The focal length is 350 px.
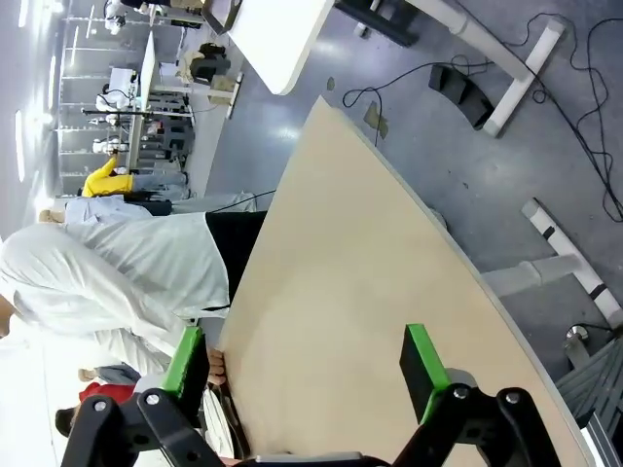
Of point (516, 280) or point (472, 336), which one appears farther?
point (516, 280)

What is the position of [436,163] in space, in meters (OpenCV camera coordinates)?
(0.480, -0.298, 1.295)

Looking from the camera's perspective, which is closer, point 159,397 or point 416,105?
point 159,397

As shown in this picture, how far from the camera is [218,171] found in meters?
3.34

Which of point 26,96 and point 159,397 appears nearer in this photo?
point 159,397

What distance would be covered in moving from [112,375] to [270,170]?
3.08 meters

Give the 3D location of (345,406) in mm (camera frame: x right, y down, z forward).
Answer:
(45, 232, 457)

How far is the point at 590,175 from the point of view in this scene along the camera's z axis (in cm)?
81.4

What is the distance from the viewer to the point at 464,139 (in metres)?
1.18

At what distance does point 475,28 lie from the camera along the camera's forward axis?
2.517 feet

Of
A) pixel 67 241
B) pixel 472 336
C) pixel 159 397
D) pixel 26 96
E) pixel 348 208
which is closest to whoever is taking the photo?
pixel 159 397

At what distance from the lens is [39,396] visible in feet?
12.58

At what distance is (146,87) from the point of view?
2.79m

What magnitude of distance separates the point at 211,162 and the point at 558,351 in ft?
11.47

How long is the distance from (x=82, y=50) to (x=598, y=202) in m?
6.18

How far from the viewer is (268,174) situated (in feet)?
8.08

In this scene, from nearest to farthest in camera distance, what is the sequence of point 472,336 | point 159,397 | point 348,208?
point 159,397, point 472,336, point 348,208

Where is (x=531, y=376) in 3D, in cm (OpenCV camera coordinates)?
(18.4, 11.4, 24.2)

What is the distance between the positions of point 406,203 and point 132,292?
686 millimetres

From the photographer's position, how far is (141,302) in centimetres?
77.1

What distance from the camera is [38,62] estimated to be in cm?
373.5

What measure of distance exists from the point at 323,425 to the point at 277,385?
149mm

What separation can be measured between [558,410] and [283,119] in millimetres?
2295
